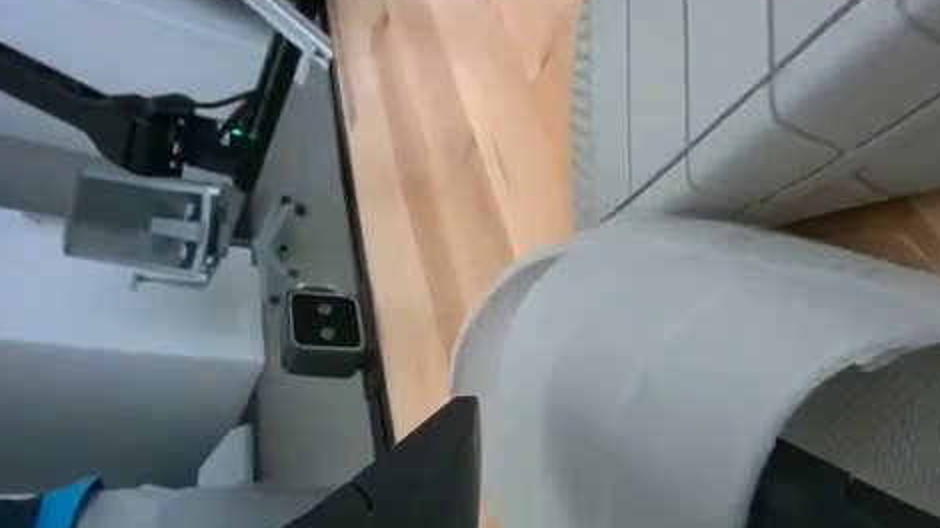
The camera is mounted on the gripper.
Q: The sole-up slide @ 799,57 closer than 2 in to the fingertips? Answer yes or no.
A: No.
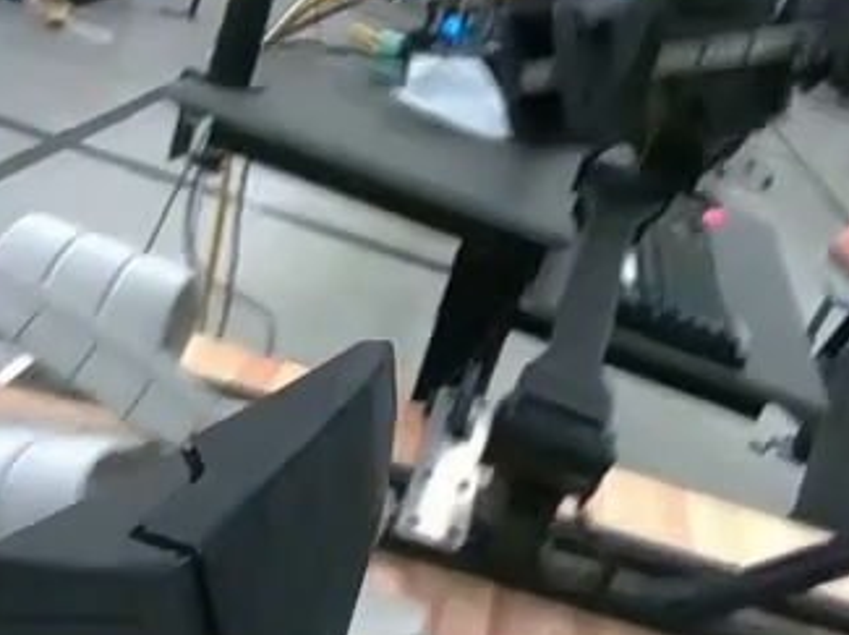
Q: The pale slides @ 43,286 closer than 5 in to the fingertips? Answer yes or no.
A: No.
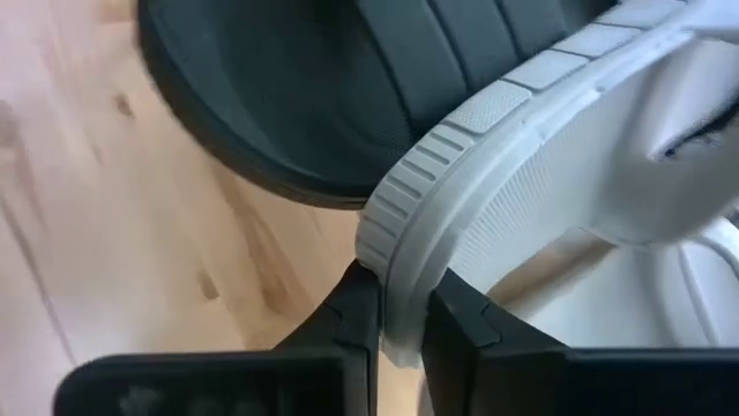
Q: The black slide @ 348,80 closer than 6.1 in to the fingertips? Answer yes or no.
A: Yes.
